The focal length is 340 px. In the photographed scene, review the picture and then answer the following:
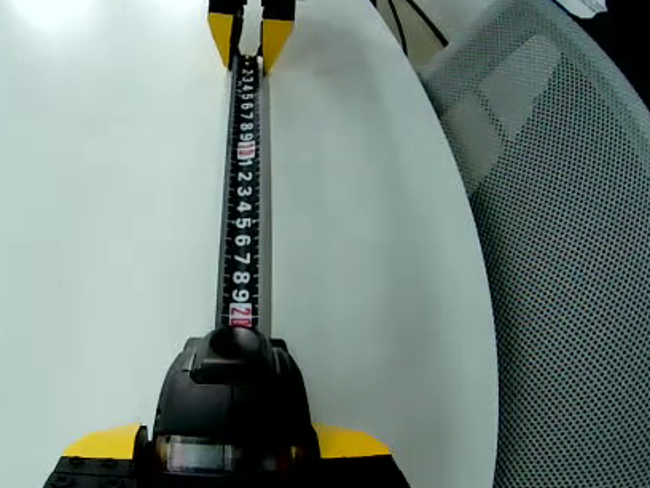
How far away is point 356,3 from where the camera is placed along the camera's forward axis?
35.7 centimetres

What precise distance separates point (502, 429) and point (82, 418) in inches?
10.37

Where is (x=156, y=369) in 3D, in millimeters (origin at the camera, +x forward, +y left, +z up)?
(143, 81, -62)

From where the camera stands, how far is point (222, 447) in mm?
71

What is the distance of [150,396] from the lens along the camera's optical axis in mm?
137

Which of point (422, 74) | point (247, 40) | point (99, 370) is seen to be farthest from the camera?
point (422, 74)

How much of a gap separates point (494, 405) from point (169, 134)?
27.7 cm

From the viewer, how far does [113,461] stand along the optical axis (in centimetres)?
6.2

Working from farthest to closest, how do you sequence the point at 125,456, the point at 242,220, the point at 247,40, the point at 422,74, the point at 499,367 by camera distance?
the point at 422,74 > the point at 247,40 > the point at 499,367 > the point at 242,220 > the point at 125,456

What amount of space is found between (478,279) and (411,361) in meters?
0.075

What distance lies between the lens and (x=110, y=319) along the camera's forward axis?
0.147 meters

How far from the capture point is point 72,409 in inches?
4.77

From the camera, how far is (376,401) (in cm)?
16.4

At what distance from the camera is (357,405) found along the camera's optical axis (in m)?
0.161

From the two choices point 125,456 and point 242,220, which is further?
point 242,220

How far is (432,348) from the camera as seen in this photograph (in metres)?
0.184

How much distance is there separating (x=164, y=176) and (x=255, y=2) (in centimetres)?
26.9

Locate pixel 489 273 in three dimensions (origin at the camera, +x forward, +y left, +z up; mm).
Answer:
(244, -131, -21)

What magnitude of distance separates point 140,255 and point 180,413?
0.115 metres

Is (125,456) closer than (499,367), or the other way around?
(125,456)

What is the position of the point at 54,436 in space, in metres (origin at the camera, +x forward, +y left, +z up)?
(0.111, 0.133, -0.101)

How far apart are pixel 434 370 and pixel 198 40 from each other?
0.323m
